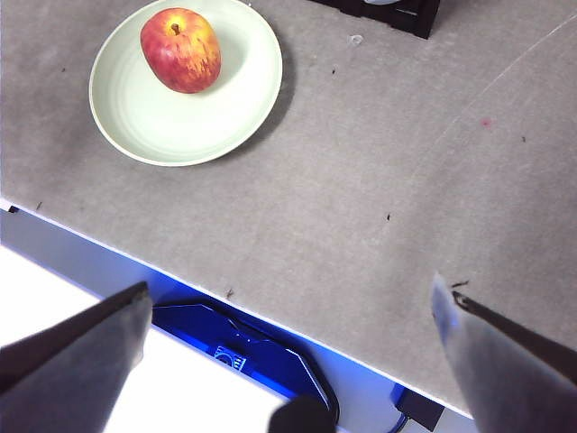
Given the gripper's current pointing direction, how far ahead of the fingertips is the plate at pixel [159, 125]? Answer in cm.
31 centimetres forward.
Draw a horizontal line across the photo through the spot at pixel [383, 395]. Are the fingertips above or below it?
The fingertips appear above the spot at pixel [383, 395] in the photo.
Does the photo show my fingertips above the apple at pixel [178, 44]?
No.
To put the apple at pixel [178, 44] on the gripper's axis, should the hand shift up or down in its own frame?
Shift up.
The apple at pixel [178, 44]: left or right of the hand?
From what I can see, left.
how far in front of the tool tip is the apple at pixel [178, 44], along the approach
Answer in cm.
Roughly 28 centimetres.
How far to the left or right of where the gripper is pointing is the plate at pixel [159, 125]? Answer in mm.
Estimate: 140 millimetres to the left.
